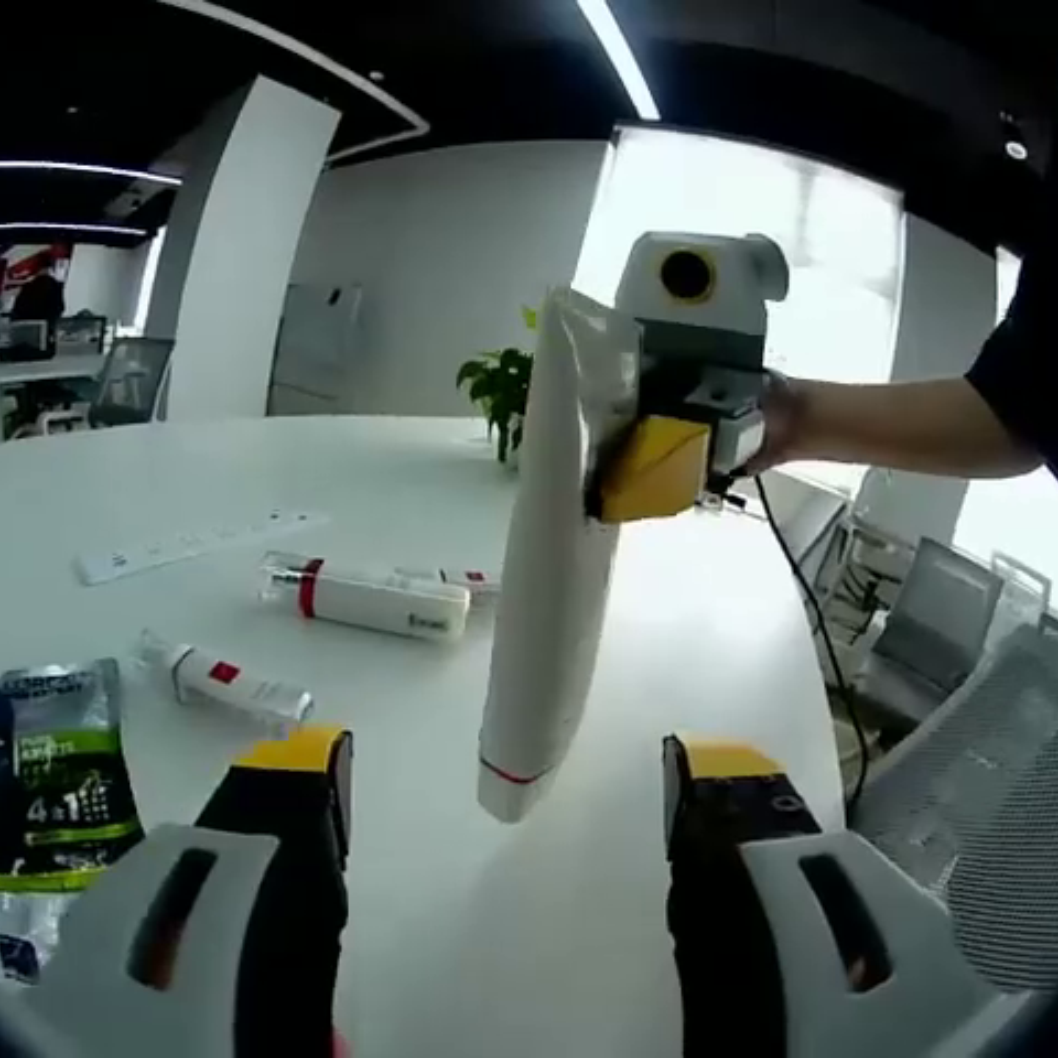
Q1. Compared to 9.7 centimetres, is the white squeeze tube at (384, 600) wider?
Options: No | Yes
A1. No

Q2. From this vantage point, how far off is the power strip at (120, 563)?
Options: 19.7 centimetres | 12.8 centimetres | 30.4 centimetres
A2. 30.4 centimetres

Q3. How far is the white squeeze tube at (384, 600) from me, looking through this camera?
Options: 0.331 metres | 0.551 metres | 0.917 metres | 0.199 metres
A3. 0.331 metres

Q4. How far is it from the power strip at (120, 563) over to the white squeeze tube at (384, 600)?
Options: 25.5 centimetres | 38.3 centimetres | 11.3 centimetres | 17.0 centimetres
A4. 25.5 centimetres

